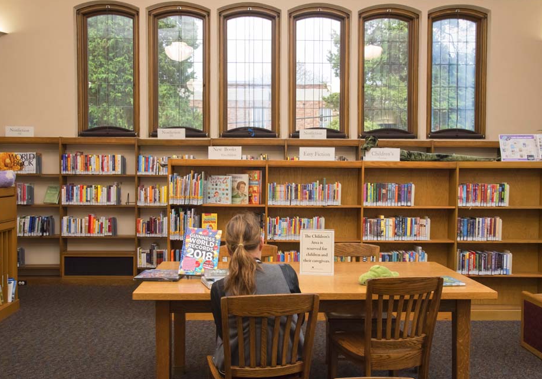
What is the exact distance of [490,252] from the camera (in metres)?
5.06

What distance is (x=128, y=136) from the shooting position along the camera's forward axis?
712 centimetres

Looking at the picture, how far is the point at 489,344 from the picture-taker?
4.19m

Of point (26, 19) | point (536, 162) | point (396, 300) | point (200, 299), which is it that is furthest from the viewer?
point (26, 19)

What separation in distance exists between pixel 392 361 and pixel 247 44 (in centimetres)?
582

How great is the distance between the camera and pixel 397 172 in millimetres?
5226

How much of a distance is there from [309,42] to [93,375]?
18.5 ft

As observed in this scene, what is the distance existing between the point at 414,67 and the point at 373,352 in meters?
5.80

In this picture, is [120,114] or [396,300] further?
[120,114]

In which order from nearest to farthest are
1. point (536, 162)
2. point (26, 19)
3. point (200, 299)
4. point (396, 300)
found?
point (200, 299), point (396, 300), point (536, 162), point (26, 19)

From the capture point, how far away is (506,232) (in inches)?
206

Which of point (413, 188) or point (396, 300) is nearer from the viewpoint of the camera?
point (396, 300)

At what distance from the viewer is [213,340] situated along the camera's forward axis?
423cm

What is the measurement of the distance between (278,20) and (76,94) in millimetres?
3235

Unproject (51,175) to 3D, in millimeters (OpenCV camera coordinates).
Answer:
(-3123, -206, 6735)

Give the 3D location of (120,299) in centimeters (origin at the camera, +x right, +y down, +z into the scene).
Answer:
(-182, 133, 572)

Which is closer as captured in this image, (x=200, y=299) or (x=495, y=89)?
(x=200, y=299)

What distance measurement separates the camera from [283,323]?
217cm

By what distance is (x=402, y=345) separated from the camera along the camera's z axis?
2501mm

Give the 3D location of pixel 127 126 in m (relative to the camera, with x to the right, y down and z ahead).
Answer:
(-2.19, -0.96, 7.21)

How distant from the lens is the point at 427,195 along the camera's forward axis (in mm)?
5206

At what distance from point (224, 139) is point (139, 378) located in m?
4.18

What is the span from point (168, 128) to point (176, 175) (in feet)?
8.09
